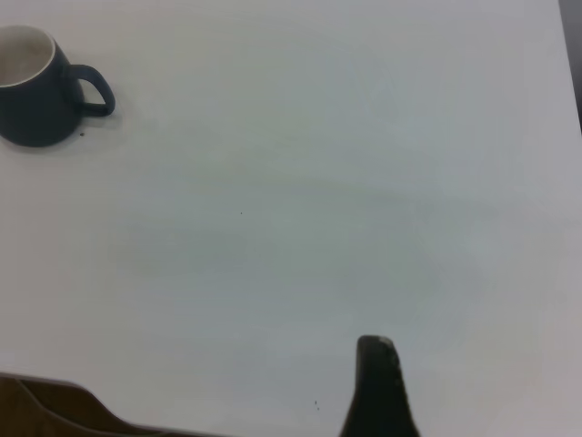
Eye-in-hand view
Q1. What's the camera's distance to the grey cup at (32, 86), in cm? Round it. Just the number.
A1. 49

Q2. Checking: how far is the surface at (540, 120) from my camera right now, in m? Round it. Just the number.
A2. 0.59

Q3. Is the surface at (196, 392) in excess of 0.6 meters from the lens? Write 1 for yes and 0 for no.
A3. 0

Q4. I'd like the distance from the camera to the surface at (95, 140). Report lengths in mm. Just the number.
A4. 570

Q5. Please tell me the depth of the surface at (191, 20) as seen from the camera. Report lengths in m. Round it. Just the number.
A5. 0.66

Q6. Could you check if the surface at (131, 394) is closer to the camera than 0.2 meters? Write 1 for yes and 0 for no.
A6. 0

